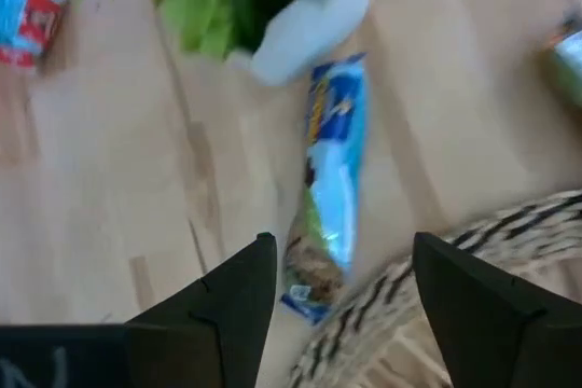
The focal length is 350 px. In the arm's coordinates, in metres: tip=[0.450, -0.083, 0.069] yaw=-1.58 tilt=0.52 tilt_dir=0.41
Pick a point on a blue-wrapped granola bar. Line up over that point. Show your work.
Blue-wrapped granola bar: at (329, 178)
Where the gripper would land: (372, 242)
Gap right in the picture ~ -0.017 m
Gap up in the picture ~ 0.030 m
Picture right, in the arm's axes = (cos(yaw), sin(yaw)) = (cos(-1.58), sin(-1.58)) = (-0.009, -1.000)
Picture up, in the arm's axes = (-sin(yaw), cos(yaw)) = (1.000, -0.009)
Move = gap right * picture right + gap up * picture up = -0.017 * (-0.009, -1.000) + 0.030 * (1.000, -0.009) = (0.030, 0.017) m
Goal = tip + move = (0.450, -0.083) + (0.030, 0.017) = (0.480, -0.066) m
Distance to move = sqrt(0.030**2 + 0.017**2) = 0.034 m
Lined up before the move (within 0.02 m)? 0.034 >= 0.02, so no
